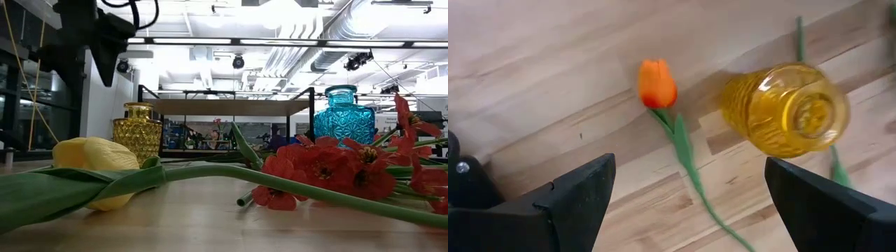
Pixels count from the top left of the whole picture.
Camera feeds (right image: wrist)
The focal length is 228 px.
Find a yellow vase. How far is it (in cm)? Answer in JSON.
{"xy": [786, 108], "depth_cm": 14.6}
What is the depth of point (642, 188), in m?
0.243
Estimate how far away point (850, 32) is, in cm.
24.0
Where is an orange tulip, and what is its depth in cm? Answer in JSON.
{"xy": [657, 83], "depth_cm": 18.9}
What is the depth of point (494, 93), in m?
0.205
